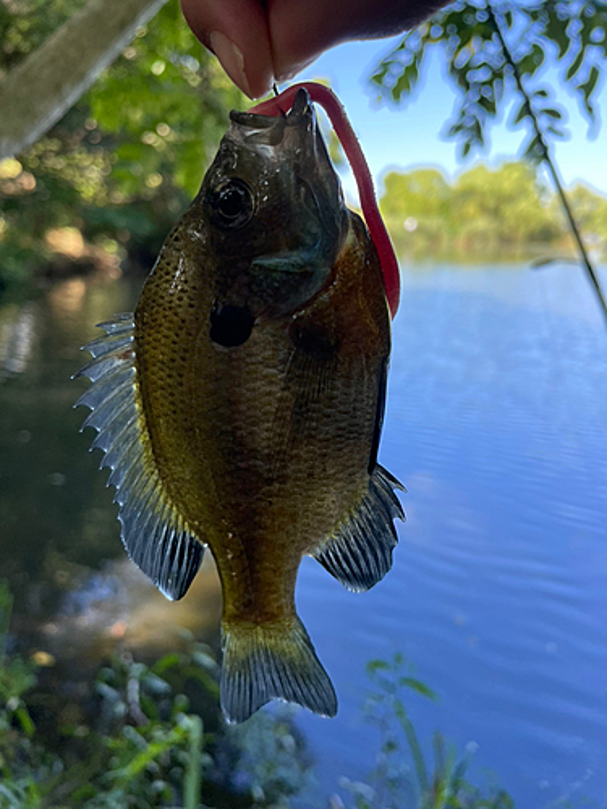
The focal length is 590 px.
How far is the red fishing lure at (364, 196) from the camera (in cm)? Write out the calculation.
Endpoints: (259, 102), (399, 306)
True size ≈ 5.9 cm
Size in the image = √((399 - 259)² + (306 - 102)²) = 247 px
Distance from the camera = focal length × true size / size in the image = 590 × 5.9 / 247 = 14.1 cm
